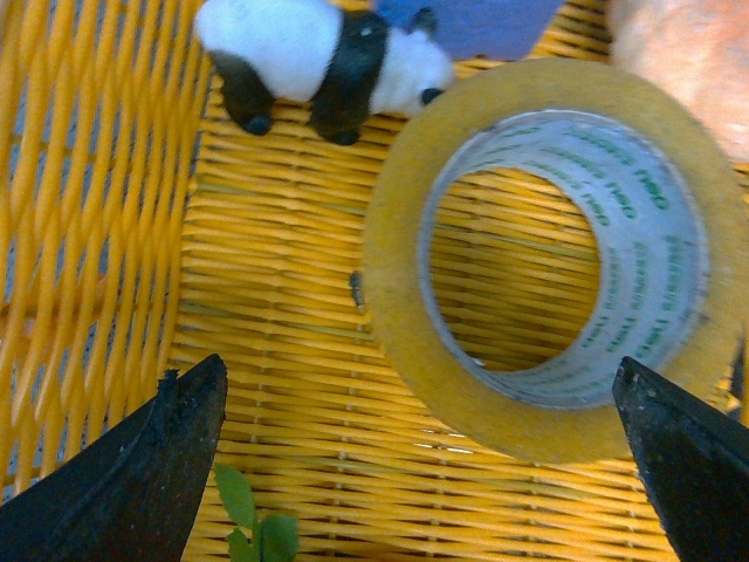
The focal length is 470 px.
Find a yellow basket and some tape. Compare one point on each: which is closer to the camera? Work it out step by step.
Yellow basket: at (170, 239), depth ≈ 15.6 cm
Tape: at (583, 125), depth ≈ 13.1 cm
Depths: 13.1 < 15.6
Closer: tape
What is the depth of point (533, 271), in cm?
17.4
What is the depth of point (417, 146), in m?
0.122
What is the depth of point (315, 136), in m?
0.169
